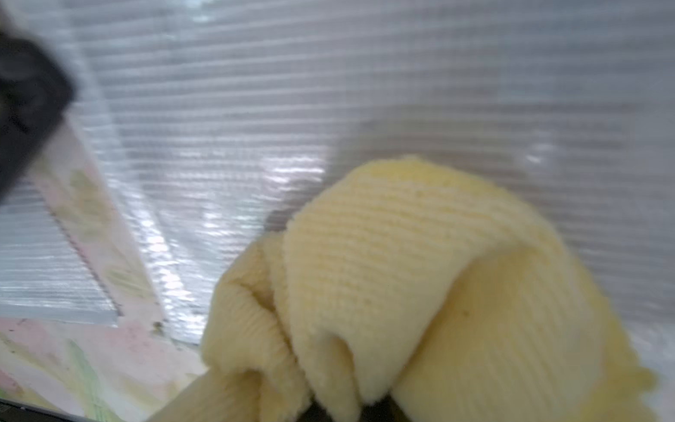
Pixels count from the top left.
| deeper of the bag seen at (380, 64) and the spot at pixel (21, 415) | The spot at pixel (21, 415). |
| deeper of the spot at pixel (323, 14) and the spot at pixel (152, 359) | The spot at pixel (152, 359). |
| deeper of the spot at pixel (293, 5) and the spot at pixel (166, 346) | The spot at pixel (166, 346). |
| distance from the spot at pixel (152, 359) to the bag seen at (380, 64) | 7 inches. |
